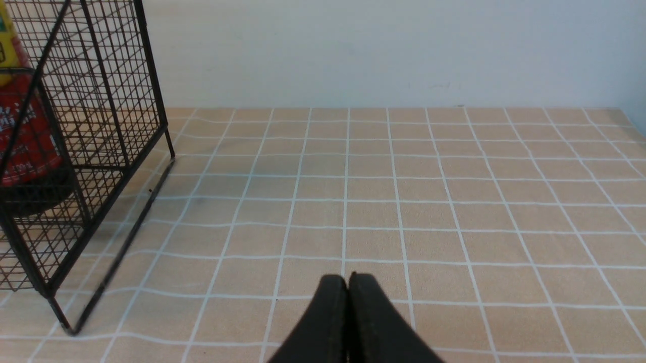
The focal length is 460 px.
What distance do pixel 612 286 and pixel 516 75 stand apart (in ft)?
0.991

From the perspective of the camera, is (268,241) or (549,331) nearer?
(549,331)

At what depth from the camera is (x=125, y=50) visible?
52.6cm

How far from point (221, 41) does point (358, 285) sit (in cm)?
49.4

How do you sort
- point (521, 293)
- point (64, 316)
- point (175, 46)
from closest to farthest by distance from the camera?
point (64, 316)
point (521, 293)
point (175, 46)

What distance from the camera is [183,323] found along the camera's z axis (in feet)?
1.020

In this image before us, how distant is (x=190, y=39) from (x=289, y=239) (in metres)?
0.298

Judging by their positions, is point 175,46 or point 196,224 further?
point 175,46

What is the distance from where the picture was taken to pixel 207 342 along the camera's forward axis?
0.298 m

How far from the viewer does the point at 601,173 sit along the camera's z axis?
1.514 ft

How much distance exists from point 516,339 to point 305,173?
0.249 metres

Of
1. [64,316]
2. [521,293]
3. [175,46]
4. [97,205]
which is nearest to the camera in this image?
[64,316]

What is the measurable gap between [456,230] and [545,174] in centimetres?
14.0

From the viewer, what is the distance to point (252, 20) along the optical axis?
0.522 metres

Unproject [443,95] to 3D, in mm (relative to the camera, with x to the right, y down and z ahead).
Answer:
(139, -118, 572)

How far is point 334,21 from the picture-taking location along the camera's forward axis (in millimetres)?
520

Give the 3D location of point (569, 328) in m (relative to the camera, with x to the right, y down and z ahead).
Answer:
(0.158, 0.092, 0.306)

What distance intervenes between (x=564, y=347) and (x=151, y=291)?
28.5 cm

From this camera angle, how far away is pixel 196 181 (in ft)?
1.492

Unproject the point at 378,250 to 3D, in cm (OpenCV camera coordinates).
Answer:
(3.7, 4.9, 37.0)

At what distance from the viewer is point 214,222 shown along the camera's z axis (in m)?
0.401

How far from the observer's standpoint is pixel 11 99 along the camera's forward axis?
0.303 metres
